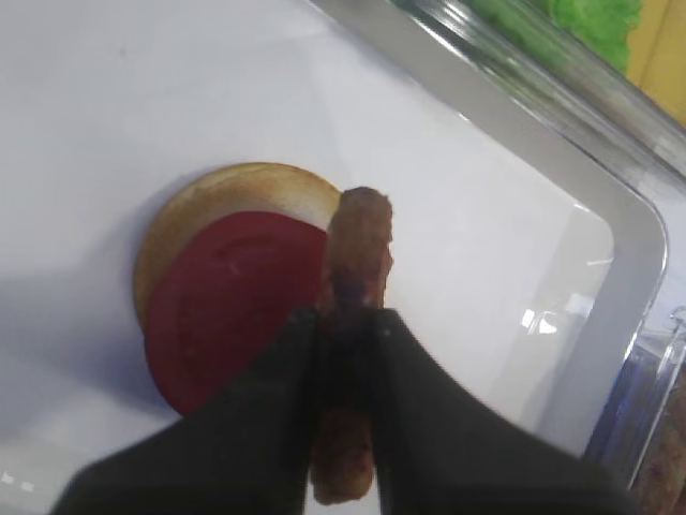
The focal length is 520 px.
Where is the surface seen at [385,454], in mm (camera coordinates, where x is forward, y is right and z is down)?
(92, 7, 37)

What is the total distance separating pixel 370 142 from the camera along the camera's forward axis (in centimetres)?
23.4

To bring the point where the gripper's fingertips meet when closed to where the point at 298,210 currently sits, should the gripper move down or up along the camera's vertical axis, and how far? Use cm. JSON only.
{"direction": "up", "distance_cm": 3.7}

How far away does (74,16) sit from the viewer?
19.1 cm

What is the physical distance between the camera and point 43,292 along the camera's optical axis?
190 mm

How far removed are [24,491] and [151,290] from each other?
0.287ft

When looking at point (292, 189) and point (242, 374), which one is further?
point (292, 189)

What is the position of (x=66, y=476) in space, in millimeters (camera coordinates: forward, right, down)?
(196, -104, 87)

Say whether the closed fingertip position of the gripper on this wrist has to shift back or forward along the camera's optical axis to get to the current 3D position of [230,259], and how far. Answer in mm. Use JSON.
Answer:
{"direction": "forward", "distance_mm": 68}

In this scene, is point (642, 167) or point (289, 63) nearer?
point (289, 63)

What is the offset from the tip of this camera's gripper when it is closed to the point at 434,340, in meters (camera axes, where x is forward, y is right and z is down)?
(0.128, 0.043, 0.022)

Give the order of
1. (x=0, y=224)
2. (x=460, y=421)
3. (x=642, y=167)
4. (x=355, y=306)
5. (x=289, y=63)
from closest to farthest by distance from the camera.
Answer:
(x=460, y=421)
(x=355, y=306)
(x=0, y=224)
(x=289, y=63)
(x=642, y=167)

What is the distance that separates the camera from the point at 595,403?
0.258m

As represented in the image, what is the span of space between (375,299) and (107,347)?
130 mm

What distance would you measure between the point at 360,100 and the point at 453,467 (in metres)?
0.195

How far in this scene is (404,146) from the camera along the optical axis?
240 millimetres

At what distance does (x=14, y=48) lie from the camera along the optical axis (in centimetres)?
18.4

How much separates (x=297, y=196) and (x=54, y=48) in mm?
101

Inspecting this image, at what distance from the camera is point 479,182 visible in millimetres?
255

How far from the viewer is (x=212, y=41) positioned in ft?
0.684

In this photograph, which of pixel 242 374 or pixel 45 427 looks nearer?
pixel 242 374

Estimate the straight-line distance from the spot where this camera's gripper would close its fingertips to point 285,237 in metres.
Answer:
0.081

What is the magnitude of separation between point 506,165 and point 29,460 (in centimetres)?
23.7

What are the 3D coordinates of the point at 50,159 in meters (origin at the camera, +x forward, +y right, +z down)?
(0.190, -0.106, -0.029)

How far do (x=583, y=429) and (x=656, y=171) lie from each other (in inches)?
5.04

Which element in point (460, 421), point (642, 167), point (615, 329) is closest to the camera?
point (460, 421)

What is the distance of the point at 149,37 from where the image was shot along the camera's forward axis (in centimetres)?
20.0
